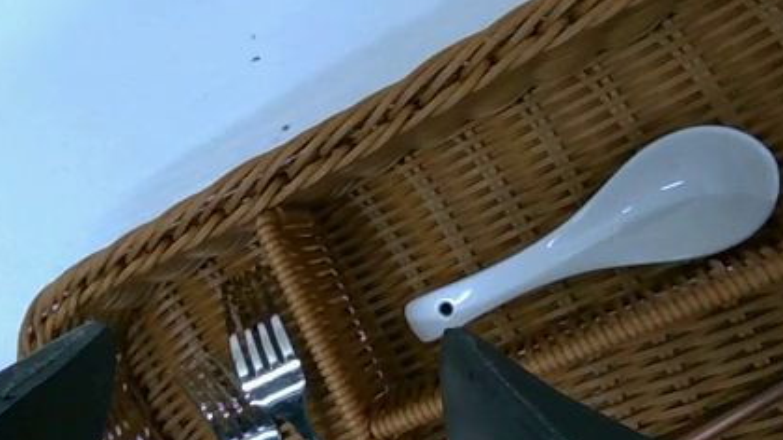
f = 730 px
Operator: If the ceramic spoon near (698, 189) were nudged slightly to the left from the camera's view, would the ceramic spoon near (698, 189) and the fork near (250, 439) end up further apart or closer together?
Robot: closer together
Operator: Two claims: the fork near (250, 439) is to the left of the ceramic spoon near (698, 189), or the fork near (250, 439) is to the right of the ceramic spoon near (698, 189), from the camera's view. Which direction appears in the false claim: left or right?
Robot: right
